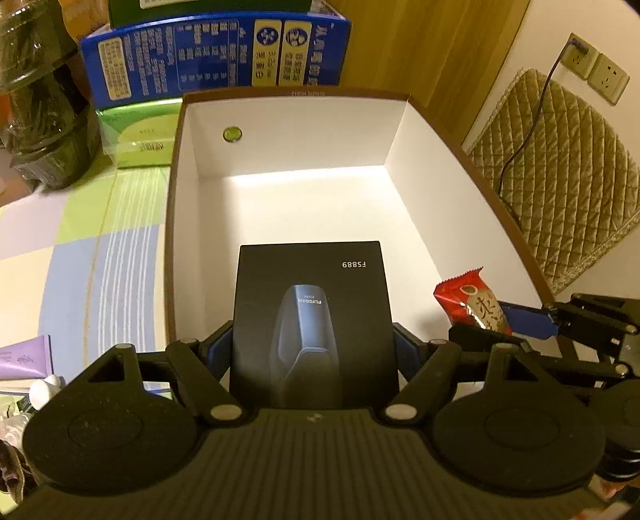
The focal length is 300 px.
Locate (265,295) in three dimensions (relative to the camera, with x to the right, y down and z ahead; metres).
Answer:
(-0.024, 0.019, 0.145)

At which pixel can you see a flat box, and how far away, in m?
[312,303], 0.142 m

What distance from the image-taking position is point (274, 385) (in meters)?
0.122

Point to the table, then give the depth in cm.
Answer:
(80, 248), 25.7 cm

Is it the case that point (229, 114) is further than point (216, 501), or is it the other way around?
point (229, 114)

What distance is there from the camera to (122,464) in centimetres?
3.7

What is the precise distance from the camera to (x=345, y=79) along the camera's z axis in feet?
1.643

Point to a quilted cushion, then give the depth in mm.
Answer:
[560, 176], 447 mm

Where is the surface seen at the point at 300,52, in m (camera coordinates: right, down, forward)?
(-0.014, -0.203, 0.248)

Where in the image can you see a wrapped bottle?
(40,100)

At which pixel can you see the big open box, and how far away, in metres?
[427,153], 0.291 metres

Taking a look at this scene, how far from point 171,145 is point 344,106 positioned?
20.1cm

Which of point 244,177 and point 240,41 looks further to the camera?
point 244,177

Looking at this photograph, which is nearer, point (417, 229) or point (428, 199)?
point (428, 199)

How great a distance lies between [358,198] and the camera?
13.68 inches

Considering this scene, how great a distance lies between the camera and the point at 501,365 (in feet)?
0.240

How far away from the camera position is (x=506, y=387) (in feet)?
0.199

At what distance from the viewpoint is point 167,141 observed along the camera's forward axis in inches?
11.75

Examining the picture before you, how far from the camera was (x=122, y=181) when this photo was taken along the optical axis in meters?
0.314

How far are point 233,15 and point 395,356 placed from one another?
30.0cm

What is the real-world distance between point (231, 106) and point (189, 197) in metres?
0.099

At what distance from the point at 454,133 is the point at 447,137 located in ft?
1.868
